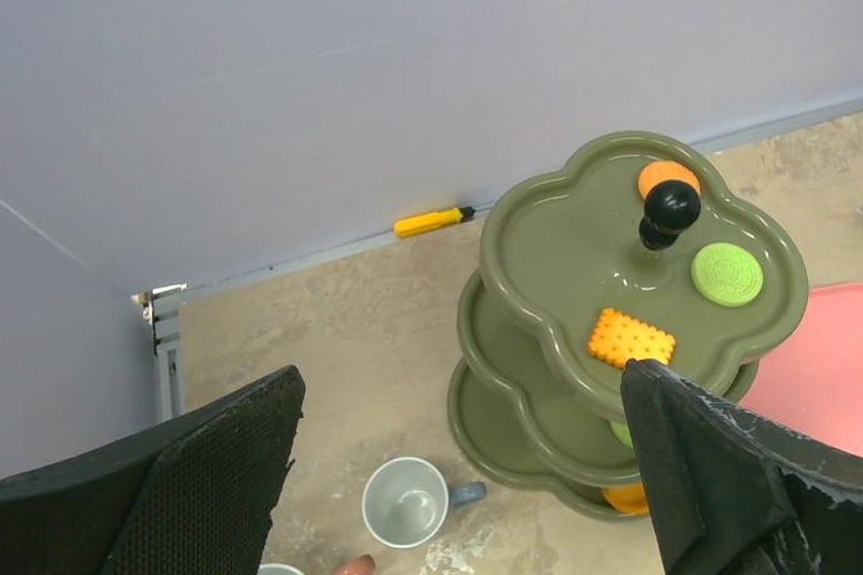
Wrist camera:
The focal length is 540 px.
To set a sponge in the opposite half of the image from the orange biscuit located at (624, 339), should the robot put it in the left or right half?

left

In a vertically flipped version of this photo, is the orange biscuit on the left or right?

right

